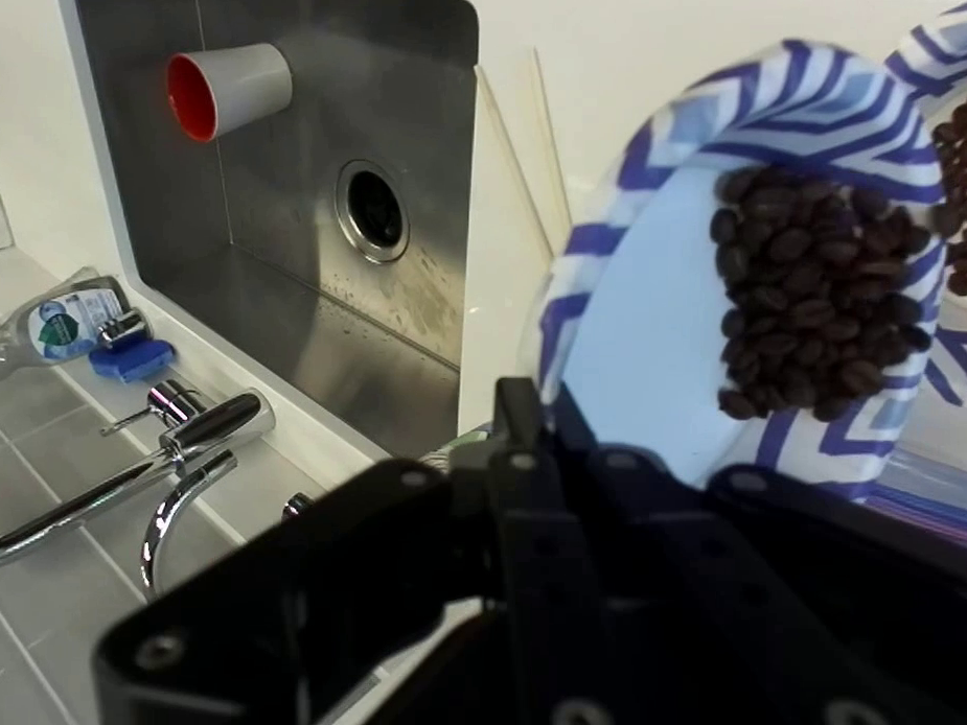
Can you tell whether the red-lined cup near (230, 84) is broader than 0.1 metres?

no

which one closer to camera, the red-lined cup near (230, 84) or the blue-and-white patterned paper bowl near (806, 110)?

Looks like the blue-and-white patterned paper bowl.

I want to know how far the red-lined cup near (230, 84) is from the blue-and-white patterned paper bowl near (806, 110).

Looks like 730 millimetres.

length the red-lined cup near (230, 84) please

That's around 134 millimetres.

